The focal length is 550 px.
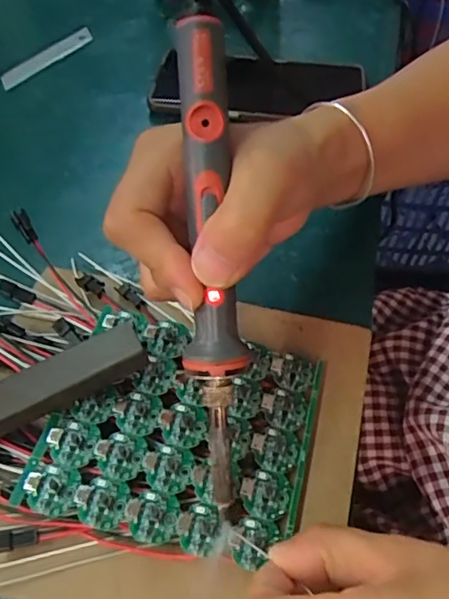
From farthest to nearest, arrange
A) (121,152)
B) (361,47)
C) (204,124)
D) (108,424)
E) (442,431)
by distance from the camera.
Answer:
(361,47) > (121,152) > (442,431) > (108,424) > (204,124)

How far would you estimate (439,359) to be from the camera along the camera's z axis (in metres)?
0.41

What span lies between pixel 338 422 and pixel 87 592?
13.7 cm

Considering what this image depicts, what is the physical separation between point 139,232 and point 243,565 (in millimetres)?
143

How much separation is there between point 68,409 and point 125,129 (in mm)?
245

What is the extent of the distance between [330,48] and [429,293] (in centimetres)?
23.1

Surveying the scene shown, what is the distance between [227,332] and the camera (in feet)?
0.71

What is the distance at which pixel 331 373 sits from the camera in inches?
11.38

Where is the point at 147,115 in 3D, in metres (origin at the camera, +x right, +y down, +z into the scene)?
(-0.058, -0.141, 0.431)

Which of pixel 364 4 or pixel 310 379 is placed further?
pixel 364 4

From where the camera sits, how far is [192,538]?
0.756ft

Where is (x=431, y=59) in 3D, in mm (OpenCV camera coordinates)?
(133, -154, 353)

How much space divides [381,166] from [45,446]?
22.8 cm

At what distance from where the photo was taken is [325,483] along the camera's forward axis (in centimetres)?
25.3

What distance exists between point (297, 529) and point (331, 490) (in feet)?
0.08

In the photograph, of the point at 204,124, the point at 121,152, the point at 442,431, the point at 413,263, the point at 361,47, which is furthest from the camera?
the point at 413,263

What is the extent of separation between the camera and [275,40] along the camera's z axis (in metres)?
0.49

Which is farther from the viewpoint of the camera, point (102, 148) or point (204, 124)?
point (102, 148)

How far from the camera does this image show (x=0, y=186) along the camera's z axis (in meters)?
0.40

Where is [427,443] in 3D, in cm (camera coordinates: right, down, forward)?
(14.4, 10.2, 38.0)

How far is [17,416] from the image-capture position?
25.1 cm

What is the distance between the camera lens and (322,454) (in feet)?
0.86

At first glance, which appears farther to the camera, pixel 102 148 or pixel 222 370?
pixel 102 148
